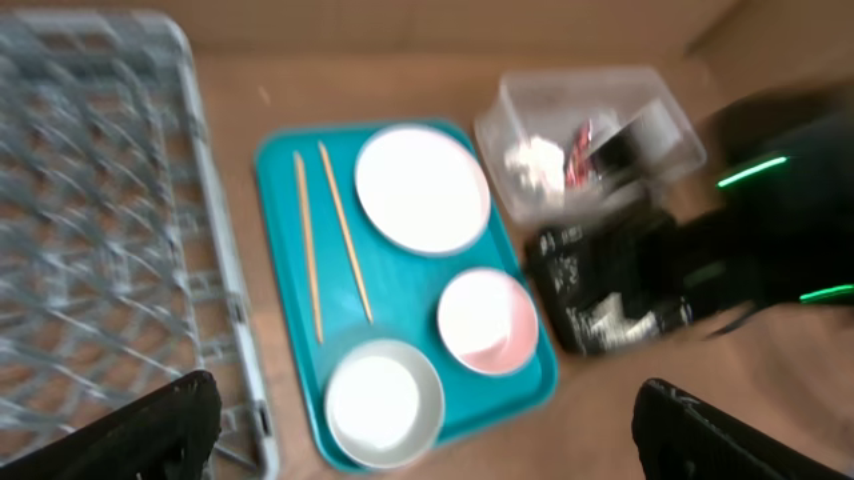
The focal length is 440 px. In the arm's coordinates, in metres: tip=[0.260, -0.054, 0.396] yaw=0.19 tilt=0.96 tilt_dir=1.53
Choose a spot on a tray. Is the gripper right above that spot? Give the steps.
Tray: pixel (407, 278)
Going straight down, the gripper lands at: (302, 441)
Gap right in the picture ~ 0.101 m
Gap up in the picture ~ 0.188 m
Picture right, in the arm's axes = (cos(yaw), sin(yaw)) = (cos(0.19), sin(0.19)) = (0.982, 0.189)
Picture up, in the arm's axes = (-sin(yaw), cos(yaw)) = (-0.189, 0.982)
Move = gap right * picture right + gap up * picture up = 0.101 * (0.982, 0.189) + 0.188 * (-0.189, 0.982) = (0.064, 0.204) m
Goal = tip + move = (0.260, -0.054) + (0.064, 0.204) = (0.324, 0.150) m
Distance to move = sqrt(0.064**2 + 0.204**2) = 0.214 m
Lined up (within 0.02 m)? 0.214 >= 0.02, so no
